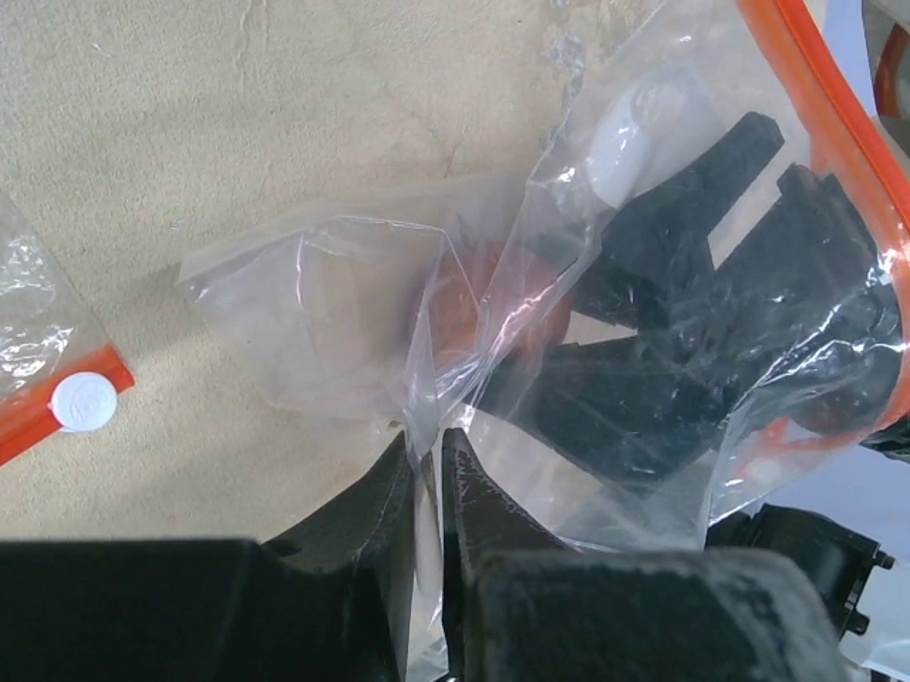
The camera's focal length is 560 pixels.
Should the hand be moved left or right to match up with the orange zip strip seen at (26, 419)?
Left
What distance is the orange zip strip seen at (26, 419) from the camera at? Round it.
14 centimetres
